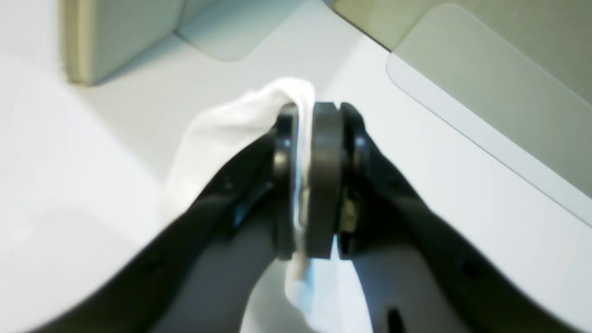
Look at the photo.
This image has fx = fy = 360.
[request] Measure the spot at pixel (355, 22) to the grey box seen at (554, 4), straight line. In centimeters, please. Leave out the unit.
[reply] 20.5
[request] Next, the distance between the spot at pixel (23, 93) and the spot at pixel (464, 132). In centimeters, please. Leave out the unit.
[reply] 41.4
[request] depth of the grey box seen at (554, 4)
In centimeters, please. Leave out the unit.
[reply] 31.9
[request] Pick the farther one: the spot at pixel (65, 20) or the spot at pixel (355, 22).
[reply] spot at pixel (355, 22)
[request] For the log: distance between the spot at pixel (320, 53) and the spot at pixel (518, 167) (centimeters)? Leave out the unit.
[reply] 27.5
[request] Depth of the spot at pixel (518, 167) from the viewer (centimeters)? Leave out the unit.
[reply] 42.2
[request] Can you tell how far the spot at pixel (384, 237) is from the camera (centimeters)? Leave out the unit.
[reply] 8.0
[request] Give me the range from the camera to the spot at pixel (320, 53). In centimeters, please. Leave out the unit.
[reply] 39.3
